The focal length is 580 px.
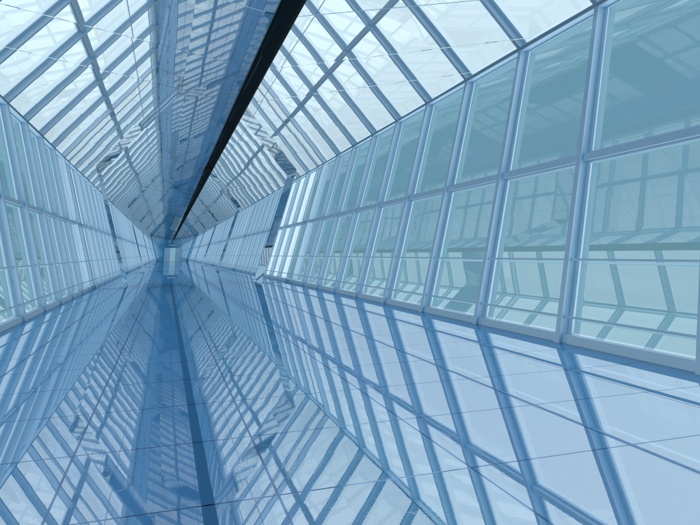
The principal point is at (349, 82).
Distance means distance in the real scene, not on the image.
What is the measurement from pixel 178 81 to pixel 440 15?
4422mm

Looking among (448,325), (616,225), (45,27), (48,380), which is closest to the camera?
(48,380)

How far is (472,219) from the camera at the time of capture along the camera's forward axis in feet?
116

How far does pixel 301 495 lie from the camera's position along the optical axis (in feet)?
8.88

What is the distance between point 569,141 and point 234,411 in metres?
43.2

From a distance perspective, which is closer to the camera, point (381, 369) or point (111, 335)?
point (381, 369)

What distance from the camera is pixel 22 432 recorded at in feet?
12.4

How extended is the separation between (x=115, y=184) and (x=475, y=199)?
2118 cm

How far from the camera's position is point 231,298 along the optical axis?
14648mm

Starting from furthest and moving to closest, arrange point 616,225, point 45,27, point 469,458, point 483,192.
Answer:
point 616,225 > point 483,192 > point 45,27 > point 469,458

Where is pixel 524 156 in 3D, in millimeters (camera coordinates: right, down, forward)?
(12320, 5272, 40826)

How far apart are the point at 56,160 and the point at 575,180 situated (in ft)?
54.2

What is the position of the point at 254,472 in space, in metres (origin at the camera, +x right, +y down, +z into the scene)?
(-0.50, 2.03, 3.00)

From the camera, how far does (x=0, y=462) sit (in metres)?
3.24

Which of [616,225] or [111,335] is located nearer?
[111,335]

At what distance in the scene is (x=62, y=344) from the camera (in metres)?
7.57

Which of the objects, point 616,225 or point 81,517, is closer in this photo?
point 81,517

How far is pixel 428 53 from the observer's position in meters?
9.19

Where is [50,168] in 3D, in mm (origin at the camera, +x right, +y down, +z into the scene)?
(-15031, 4330, 29022)

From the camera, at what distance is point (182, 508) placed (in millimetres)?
2596

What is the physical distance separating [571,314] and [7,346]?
7.11 m

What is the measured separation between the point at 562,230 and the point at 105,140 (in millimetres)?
33772

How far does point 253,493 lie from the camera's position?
2.74 metres
